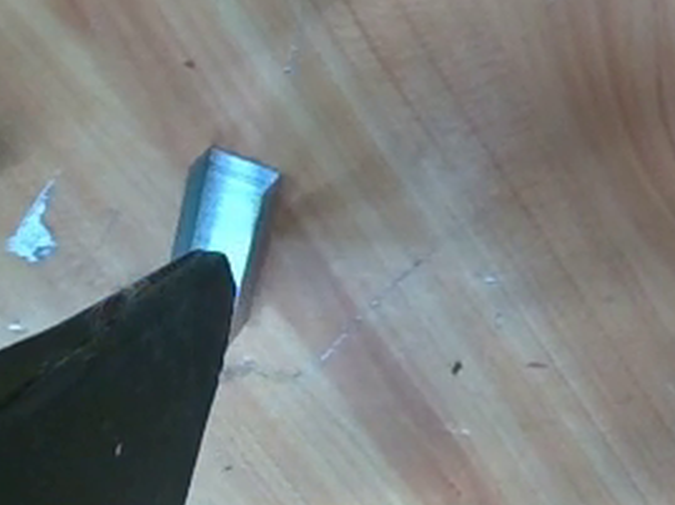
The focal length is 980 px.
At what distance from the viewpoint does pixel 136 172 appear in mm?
169

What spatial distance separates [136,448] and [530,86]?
0.071 metres

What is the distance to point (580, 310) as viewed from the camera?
0.155 meters

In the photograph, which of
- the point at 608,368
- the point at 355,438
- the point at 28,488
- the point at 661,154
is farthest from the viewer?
the point at 355,438

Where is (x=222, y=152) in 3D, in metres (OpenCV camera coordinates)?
(-0.018, -0.016, 0.162)

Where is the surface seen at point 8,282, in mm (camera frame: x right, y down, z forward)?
(-58, 5, 189)

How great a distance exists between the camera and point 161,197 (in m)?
0.170

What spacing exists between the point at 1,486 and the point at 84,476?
1.7 cm

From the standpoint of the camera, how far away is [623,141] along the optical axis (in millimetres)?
140

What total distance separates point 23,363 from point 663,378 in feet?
0.322

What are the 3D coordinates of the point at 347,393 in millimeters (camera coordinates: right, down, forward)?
(2, 24, 178)

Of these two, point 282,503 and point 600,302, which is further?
point 282,503

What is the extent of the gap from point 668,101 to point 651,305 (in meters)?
0.034

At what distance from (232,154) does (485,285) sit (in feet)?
0.151

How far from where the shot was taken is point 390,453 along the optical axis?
18.2cm

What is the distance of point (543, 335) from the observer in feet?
0.524

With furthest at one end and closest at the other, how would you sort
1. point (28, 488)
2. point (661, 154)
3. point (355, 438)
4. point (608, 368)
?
point (355, 438) → point (608, 368) → point (661, 154) → point (28, 488)

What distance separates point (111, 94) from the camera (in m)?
0.164

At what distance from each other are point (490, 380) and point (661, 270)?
3.6 centimetres

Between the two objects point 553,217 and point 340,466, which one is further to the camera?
point 340,466

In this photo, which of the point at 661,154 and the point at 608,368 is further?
the point at 608,368

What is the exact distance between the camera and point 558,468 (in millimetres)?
172

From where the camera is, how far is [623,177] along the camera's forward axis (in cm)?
14.2
